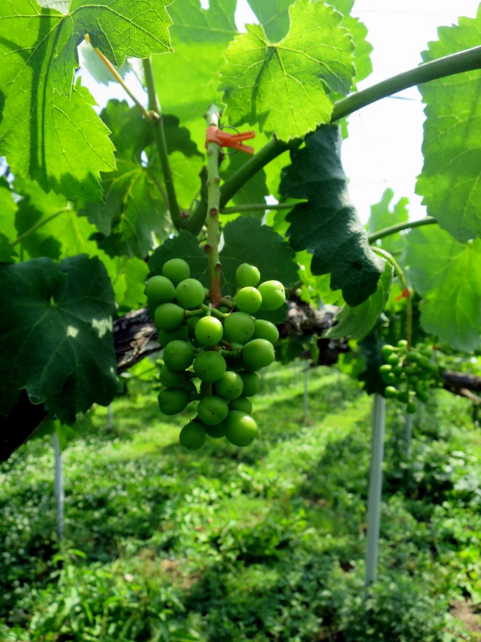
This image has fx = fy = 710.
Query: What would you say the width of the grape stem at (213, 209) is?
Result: 0.7cm
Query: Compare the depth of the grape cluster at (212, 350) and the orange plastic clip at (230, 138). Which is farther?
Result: the orange plastic clip
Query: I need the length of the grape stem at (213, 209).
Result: 11.7cm
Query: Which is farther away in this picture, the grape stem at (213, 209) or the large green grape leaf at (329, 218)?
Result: the large green grape leaf
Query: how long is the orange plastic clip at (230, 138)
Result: 3.3cm
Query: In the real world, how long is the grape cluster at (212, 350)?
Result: 10.2cm
